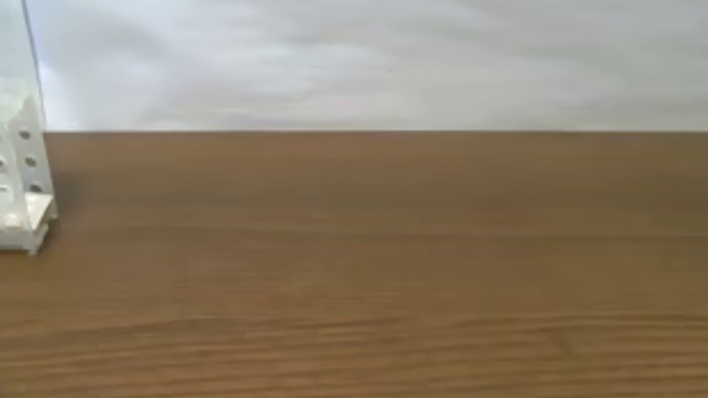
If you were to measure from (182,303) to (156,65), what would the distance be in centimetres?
25.9

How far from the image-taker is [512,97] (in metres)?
0.64

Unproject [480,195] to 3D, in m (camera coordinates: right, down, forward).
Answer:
(0.089, -0.002, 0.545)

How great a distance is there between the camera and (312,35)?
602mm

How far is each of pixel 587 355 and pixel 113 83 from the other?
1.388 ft

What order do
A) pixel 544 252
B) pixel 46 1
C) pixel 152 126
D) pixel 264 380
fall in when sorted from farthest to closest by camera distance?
pixel 152 126, pixel 46 1, pixel 544 252, pixel 264 380

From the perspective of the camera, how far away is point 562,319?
418mm

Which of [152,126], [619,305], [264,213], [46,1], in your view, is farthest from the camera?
[152,126]

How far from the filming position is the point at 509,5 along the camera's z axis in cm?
59.9

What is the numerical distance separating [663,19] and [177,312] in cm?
44.1

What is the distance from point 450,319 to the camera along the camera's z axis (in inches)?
16.29

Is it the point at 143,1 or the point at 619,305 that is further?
the point at 143,1

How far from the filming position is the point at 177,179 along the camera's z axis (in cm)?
55.3

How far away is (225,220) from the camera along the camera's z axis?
501 millimetres

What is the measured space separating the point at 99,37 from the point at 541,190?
0.36 metres

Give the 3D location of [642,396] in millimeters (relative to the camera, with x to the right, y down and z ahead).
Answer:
(140, 97, 365)

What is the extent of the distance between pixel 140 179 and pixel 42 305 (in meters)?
0.16

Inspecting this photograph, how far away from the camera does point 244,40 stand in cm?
60.1

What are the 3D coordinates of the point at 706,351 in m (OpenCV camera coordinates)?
(0.185, 0.081, 0.398)

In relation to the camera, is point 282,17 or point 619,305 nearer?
point 619,305

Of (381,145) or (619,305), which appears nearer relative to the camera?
(619,305)

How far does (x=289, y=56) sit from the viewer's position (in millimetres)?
609

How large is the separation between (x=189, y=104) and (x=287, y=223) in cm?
17.6
